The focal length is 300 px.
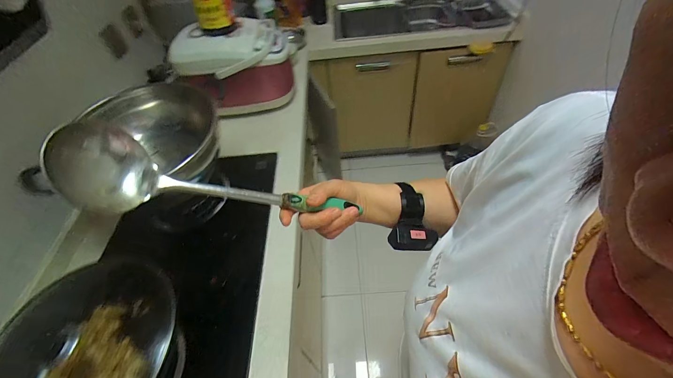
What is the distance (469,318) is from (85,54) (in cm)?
142.1

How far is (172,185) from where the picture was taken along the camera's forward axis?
13.24 inches

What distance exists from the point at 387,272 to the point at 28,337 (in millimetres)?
1313

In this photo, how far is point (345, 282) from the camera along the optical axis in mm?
1512

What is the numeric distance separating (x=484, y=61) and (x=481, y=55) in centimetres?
3.8

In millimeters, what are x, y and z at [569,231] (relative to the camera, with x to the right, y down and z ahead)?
(162, 30, 210)

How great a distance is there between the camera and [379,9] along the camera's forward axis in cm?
192.6

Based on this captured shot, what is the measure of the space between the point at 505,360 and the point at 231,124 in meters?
1.092

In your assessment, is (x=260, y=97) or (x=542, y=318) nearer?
(x=542, y=318)

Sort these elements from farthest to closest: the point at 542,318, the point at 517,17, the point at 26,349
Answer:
the point at 517,17 > the point at 26,349 > the point at 542,318

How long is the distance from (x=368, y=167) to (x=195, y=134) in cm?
136.6

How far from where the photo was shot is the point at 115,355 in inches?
20.77

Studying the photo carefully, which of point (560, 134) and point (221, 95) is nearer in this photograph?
point (560, 134)

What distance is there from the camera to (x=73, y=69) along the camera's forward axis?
1087 mm

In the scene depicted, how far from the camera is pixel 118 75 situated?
1146mm

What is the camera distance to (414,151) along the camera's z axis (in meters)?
2.011

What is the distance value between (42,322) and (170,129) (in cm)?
47.1

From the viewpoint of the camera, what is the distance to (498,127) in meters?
1.754

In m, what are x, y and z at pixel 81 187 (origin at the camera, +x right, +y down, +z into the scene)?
(-0.239, -0.002, 0.282)

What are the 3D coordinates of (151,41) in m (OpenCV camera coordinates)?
(-0.722, -0.574, 1.177)

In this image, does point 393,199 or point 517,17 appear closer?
point 393,199

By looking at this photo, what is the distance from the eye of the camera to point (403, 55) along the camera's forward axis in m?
1.498

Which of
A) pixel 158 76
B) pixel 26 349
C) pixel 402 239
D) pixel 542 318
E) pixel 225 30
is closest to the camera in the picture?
pixel 542 318
